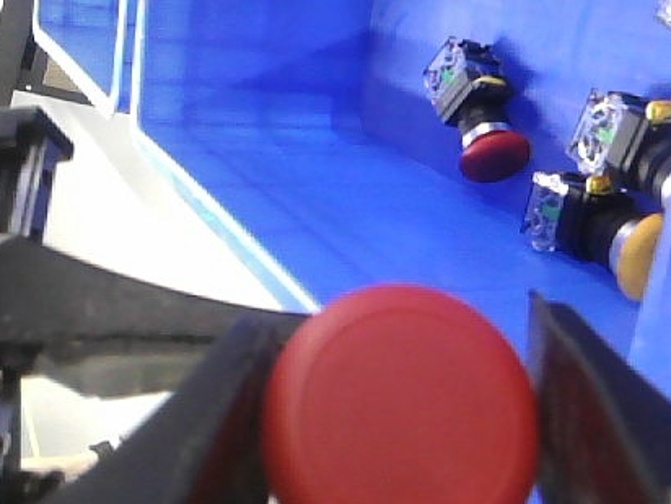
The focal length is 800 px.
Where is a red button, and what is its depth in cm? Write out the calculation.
Location: (401, 415)
Opposite edges: (264, 423), (536, 423)
Apparent size = 536 - 264 = 272 px
Physical size: about 3.3 cm
Distance = focal length * physical size / apparent size = 800 * 3.3 / 272 = 9.7 cm
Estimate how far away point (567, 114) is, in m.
0.403
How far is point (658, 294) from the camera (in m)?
0.158
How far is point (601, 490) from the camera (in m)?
0.083
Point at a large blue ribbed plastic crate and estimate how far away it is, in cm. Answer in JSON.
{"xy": [289, 31], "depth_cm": 54.3}
